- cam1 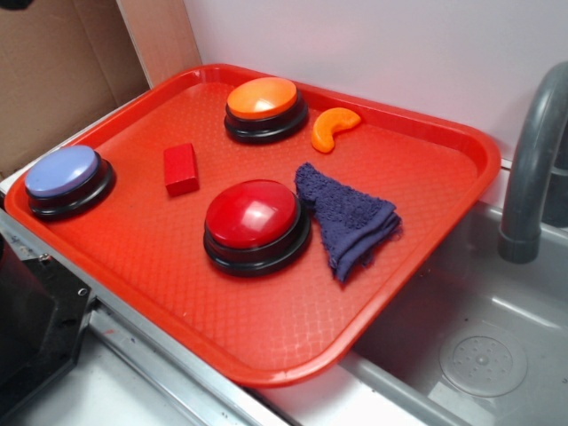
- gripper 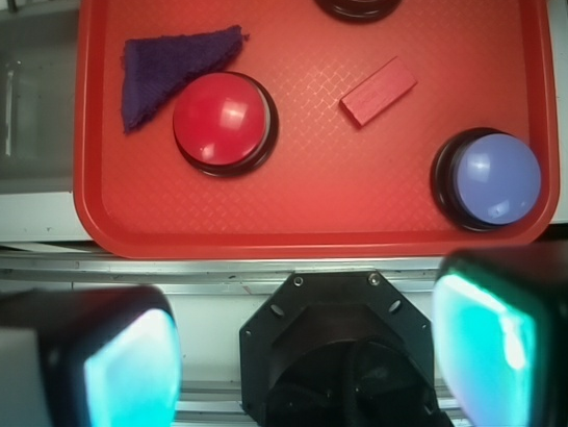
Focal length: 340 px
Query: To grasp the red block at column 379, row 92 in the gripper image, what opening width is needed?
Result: 0.029 meters.
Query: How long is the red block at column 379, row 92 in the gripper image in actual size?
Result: 0.063 meters.
